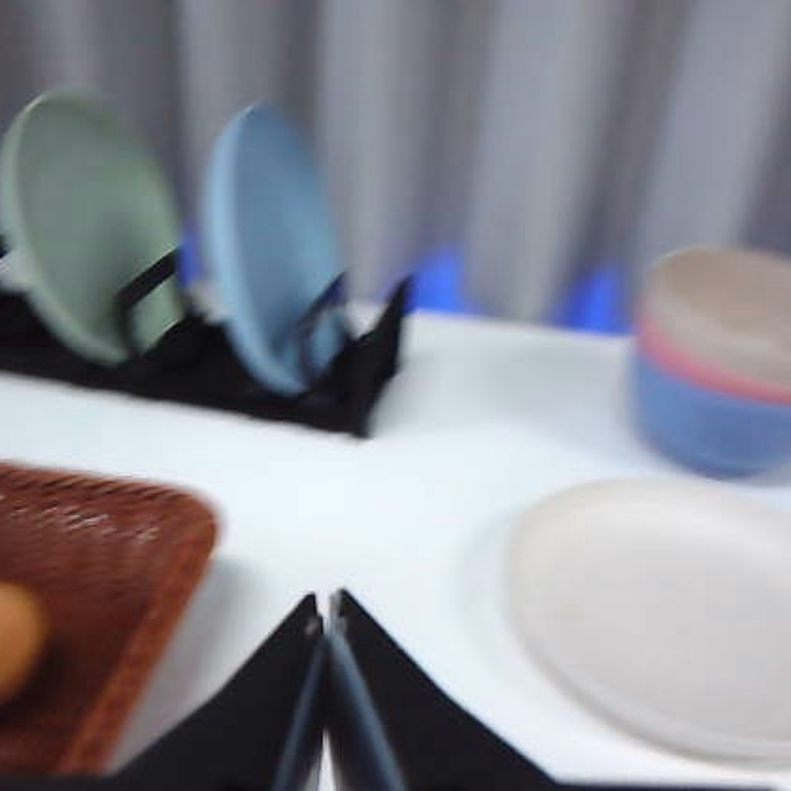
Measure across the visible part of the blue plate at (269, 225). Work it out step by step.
Actual span ≈ 19.3 cm
Opposite edges: (243, 112), (301, 391)
Apparent span = sqrt((301 - 243)^2 + (391 - 112)^2) = 285 px
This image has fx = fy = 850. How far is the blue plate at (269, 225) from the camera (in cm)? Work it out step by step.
Depth = focal length * actual span / apparent span = 850 * 19.3 / 285 = 57.6 cm
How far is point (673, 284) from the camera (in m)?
0.599
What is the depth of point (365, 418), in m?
0.616
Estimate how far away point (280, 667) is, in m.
0.101
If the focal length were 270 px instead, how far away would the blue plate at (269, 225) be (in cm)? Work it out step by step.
Depth = focal length * actual span / apparent span = 270 * 19.3 / 285 = 18.3 cm
